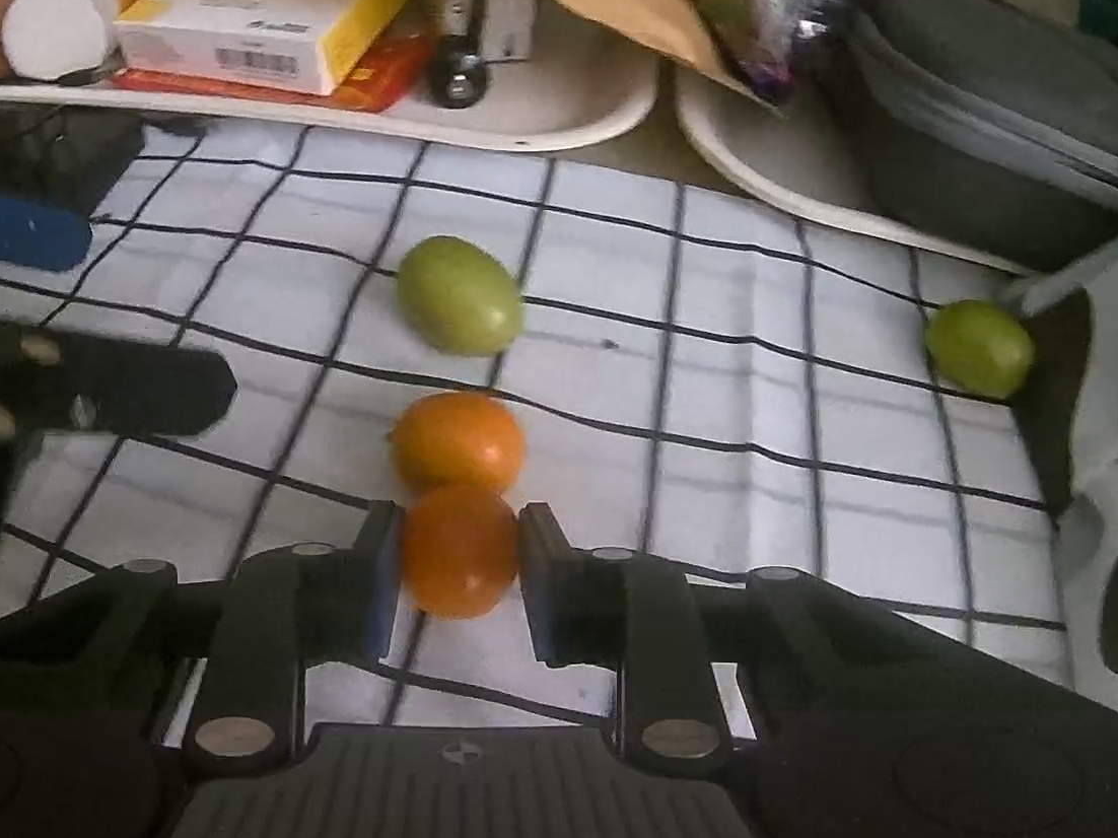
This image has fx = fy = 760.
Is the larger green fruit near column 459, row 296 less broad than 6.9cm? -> yes
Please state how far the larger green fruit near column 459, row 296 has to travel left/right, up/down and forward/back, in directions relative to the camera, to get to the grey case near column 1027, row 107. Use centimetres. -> right by 18.2cm, up by 6.3cm and back by 1.8cm
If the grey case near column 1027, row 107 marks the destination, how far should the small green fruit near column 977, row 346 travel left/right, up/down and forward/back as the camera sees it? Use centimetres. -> right by 1.9cm, up by 7.7cm and back by 1.4cm
